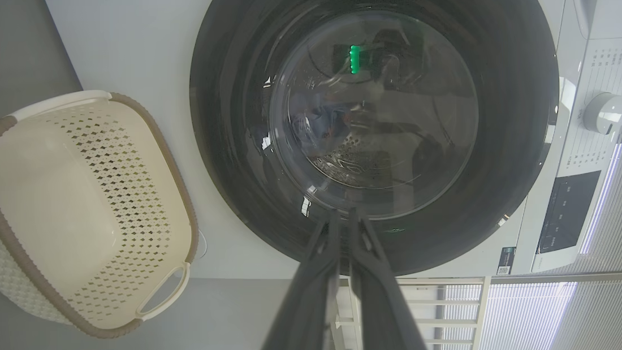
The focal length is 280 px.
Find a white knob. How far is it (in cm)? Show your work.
Location: (605, 112)
Edges: (596, 132), (609, 93)
Apparent size = √((609 - 596)² + (132 - 93)²) = 41 px
Real size ≈ 6.0 cm
Depth = focal length · real size / apparent size = 280 · 6.0 / 41 = 41.0 cm
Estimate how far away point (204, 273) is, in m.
0.567
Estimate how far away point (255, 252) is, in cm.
53.4
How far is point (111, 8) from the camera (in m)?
0.392
